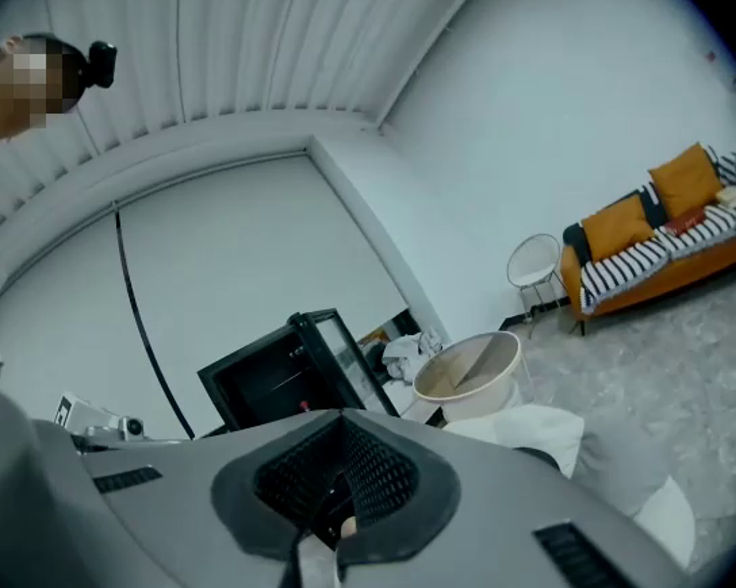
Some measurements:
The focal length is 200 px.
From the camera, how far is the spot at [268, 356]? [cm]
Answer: ~64.3 cm
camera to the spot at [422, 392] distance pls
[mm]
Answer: ~1069 mm
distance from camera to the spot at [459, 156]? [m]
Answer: ~1.822 m
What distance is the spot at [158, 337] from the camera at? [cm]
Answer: ~80.4 cm
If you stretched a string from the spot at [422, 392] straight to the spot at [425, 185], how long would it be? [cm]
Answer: ~209.8 cm
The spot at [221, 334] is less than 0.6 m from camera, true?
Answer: no
